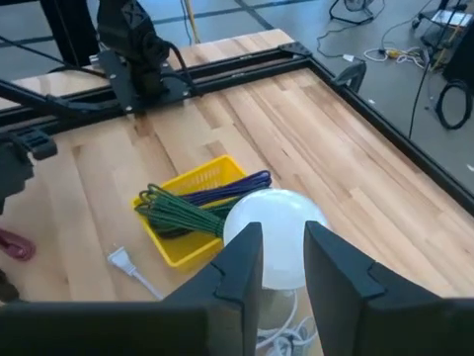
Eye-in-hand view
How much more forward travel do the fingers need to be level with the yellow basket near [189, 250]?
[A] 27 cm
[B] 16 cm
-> [A] 27 cm
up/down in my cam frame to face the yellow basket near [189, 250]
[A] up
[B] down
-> [B] down
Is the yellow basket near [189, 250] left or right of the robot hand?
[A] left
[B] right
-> [A] left
